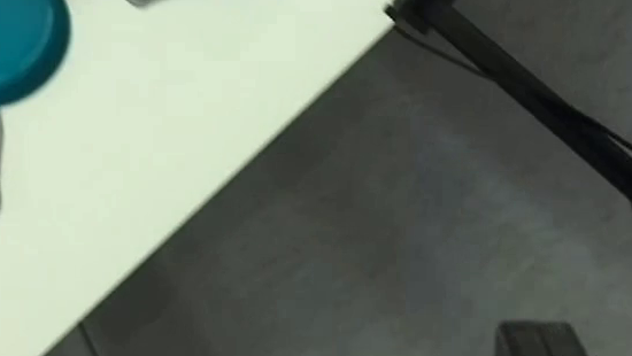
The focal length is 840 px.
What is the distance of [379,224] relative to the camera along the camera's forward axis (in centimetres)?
103.2

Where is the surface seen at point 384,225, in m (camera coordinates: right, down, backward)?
(0.084, 0.059, -1.027)

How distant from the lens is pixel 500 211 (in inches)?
37.50

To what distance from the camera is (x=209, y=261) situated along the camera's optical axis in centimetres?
115.0

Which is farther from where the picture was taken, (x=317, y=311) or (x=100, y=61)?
(x=317, y=311)

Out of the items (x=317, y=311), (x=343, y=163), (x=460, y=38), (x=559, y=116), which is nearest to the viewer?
(x=559, y=116)

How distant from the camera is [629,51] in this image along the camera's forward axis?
3.171 ft

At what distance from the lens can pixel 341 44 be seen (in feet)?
2.50

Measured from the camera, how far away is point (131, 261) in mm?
798

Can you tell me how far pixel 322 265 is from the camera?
1.05 metres

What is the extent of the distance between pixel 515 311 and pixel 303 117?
1.394 ft

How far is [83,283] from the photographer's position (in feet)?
2.57

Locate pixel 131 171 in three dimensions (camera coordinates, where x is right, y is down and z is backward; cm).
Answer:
(-15.5, -0.4, -73.1)

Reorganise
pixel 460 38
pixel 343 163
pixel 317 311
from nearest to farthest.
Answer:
pixel 460 38
pixel 317 311
pixel 343 163

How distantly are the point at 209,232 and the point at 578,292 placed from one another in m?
0.52

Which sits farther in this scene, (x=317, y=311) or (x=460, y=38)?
(x=317, y=311)

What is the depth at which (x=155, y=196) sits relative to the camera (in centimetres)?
76.4

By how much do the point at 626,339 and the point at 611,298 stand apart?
0.05m

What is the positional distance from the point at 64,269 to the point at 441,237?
430mm

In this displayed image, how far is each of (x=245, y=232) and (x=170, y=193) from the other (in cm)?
37.5

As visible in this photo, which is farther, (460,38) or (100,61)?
(460,38)

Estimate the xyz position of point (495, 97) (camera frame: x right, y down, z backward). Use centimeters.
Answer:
(21.8, -9.7, -102.2)

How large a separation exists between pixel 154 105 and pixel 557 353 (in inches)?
23.13
